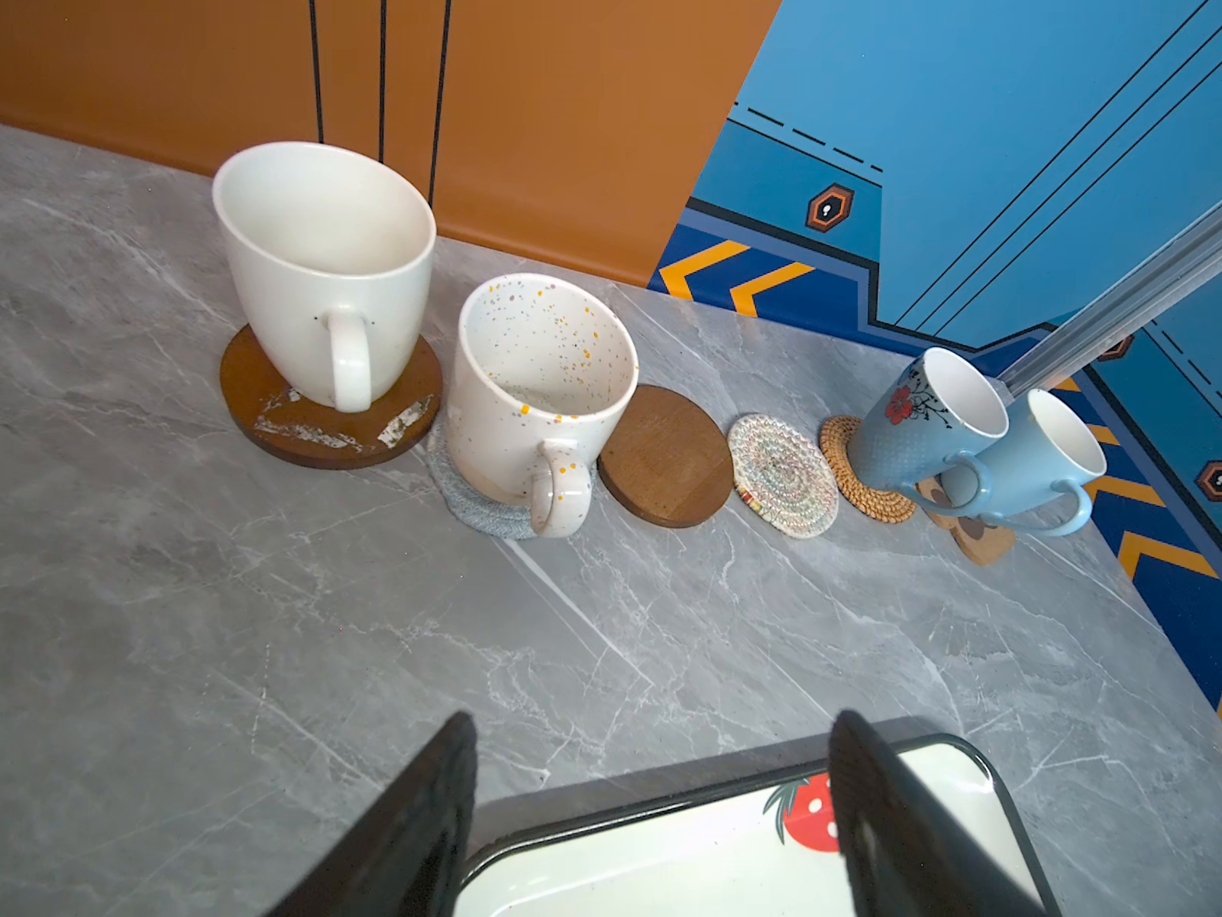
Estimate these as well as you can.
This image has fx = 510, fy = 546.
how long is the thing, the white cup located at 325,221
about 12.1 centimetres
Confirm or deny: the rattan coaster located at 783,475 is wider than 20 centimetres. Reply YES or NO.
NO
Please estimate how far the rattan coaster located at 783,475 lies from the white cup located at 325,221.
about 33.7 centimetres
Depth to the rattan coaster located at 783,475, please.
about 41.6 centimetres
